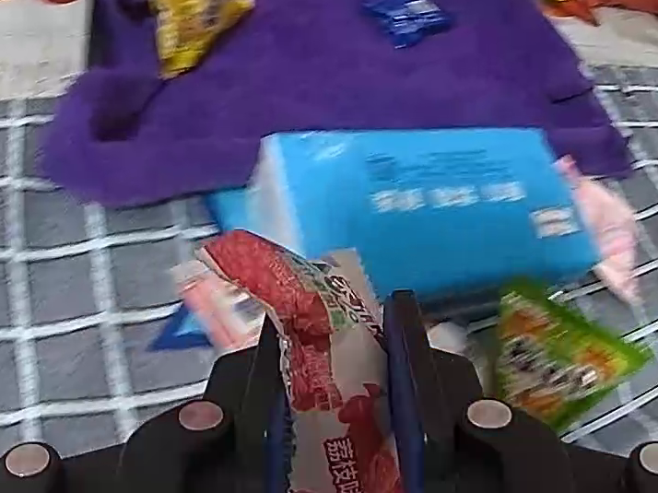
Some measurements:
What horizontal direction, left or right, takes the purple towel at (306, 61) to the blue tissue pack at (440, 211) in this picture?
right

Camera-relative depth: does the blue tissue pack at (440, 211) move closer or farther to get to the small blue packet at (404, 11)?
farther

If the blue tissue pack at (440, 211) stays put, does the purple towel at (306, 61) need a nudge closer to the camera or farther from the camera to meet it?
closer

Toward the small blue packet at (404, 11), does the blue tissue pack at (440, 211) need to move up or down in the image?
up

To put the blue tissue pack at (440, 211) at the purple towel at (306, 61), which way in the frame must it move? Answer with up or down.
up

